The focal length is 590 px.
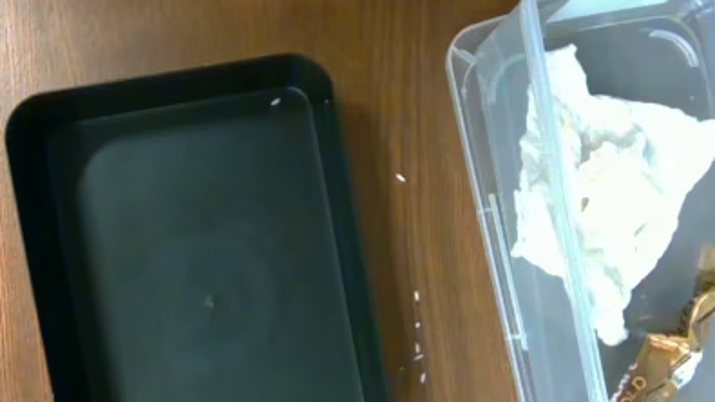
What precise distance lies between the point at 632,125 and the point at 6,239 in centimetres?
40.3

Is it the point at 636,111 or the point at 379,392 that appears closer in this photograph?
the point at 379,392

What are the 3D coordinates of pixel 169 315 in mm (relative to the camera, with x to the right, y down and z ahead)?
(-120, 73, 360)

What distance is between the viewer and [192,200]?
367 millimetres

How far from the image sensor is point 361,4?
394mm

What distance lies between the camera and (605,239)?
38.8 centimetres

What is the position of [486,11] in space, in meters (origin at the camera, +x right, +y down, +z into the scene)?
(0.084, -0.126, 0.409)

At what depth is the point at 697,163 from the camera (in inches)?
15.93

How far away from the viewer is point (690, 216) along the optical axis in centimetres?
42.5

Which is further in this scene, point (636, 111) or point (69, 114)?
point (636, 111)

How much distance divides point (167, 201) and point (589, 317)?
0.823 ft

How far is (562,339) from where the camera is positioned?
0.37 meters

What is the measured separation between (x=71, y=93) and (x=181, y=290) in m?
0.14

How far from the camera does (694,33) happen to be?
43.2cm

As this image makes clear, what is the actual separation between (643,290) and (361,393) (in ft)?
0.67

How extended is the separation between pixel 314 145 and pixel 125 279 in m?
0.15

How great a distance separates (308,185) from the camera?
0.38 m

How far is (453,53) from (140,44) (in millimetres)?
203

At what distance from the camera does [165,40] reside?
0.37 m

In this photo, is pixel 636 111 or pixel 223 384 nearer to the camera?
pixel 223 384

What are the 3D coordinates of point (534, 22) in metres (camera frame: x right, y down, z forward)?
(0.086, -0.087, 0.302)
